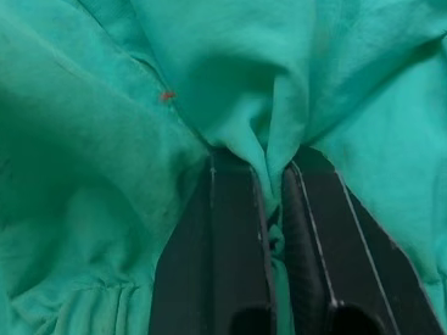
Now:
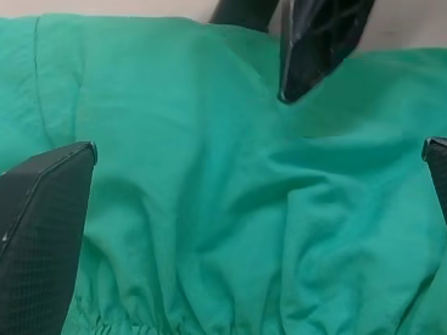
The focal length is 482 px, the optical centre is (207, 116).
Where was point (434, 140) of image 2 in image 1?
on the gripper
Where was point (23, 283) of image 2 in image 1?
on the gripper
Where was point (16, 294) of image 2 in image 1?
on the gripper
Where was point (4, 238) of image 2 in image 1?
on the gripper
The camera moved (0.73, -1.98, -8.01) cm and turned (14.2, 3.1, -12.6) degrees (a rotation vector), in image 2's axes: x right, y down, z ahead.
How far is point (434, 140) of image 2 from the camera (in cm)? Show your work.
Match in image 1: it moves with the camera, so can't triangulate
Depth by eye ≈ 9.8 cm
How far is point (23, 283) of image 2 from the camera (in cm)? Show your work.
Match in image 1: it moves with the camera, so can't triangulate
Depth by eye ≈ 6.5 cm
